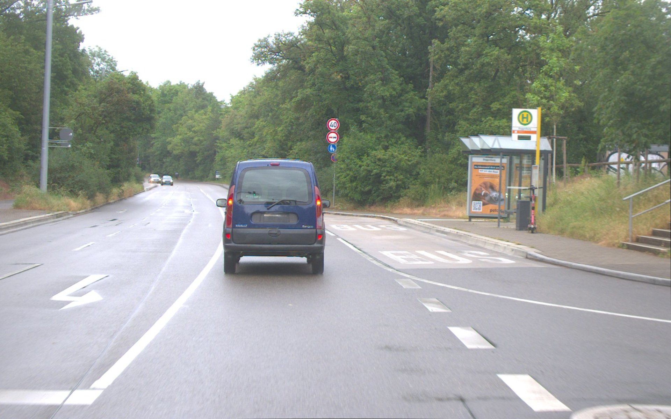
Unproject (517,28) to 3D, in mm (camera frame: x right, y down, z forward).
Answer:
(8189, -7807, 53277)

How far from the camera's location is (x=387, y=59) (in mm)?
54842

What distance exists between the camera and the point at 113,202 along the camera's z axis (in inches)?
2406

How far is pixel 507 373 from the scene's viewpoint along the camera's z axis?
9451 millimetres

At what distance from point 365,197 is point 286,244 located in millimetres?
37342

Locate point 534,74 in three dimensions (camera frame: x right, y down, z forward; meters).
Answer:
(8.69, -5.61, 51.70)

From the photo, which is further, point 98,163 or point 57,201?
point 98,163

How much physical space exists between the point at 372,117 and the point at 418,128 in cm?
387

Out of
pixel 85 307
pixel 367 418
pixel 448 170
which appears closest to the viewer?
pixel 367 418

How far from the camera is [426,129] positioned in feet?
195

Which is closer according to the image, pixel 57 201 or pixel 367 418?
pixel 367 418

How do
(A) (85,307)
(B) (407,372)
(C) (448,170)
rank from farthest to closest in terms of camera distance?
(C) (448,170) > (A) (85,307) > (B) (407,372)

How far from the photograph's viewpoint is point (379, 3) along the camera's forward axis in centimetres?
5419

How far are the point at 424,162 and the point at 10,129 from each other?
31.2m

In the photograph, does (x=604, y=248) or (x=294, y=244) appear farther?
(x=604, y=248)

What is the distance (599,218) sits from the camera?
28.9m

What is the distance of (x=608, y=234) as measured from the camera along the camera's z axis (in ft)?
88.9

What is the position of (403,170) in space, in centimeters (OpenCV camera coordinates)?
(314, -153, 5373)

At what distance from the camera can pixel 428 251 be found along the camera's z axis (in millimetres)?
25257

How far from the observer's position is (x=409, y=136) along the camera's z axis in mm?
55339

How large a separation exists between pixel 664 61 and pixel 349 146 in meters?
30.5

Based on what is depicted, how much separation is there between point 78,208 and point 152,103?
3013 cm

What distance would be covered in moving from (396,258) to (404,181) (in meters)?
30.0
